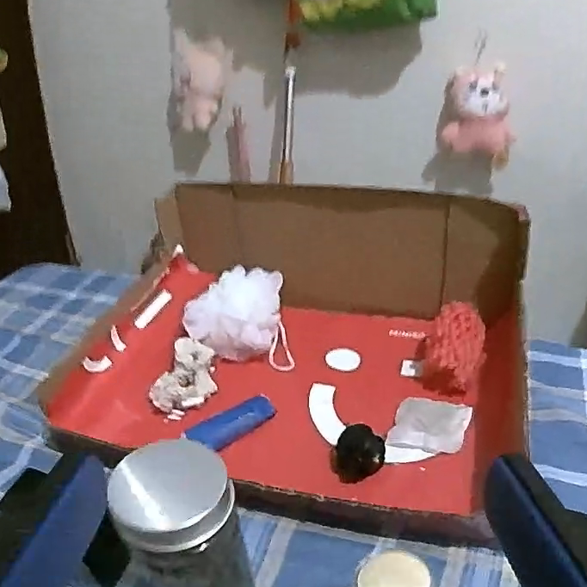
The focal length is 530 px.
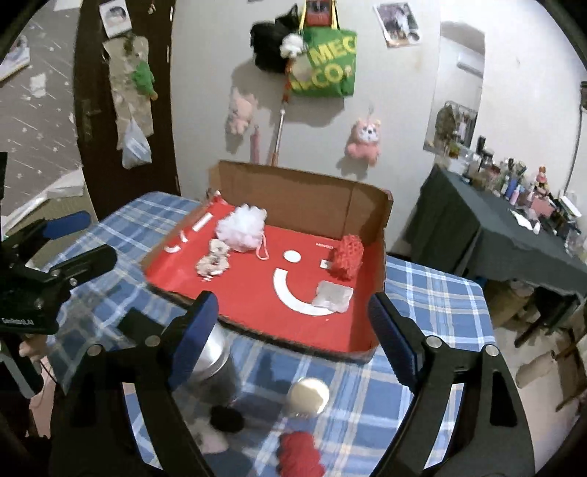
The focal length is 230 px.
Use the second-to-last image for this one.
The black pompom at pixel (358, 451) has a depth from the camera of 35.6cm.
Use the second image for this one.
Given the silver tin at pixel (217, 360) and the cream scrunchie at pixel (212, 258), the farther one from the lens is the cream scrunchie.
